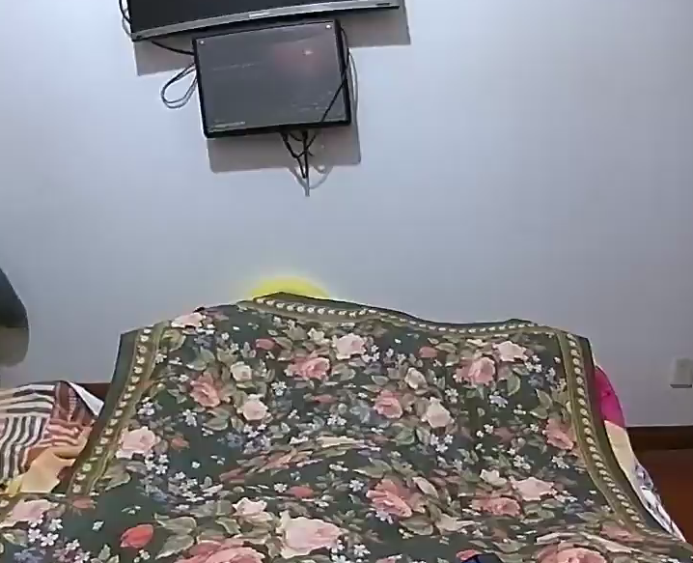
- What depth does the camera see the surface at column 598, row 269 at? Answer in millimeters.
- About 1647 mm.
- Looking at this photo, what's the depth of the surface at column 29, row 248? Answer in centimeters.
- About 170.1 cm.
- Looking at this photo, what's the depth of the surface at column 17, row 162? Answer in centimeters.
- About 164.7 cm.
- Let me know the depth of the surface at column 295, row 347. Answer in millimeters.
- About 932 mm.
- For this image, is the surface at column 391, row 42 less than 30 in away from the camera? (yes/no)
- No.
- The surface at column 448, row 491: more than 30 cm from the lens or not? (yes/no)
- Yes.
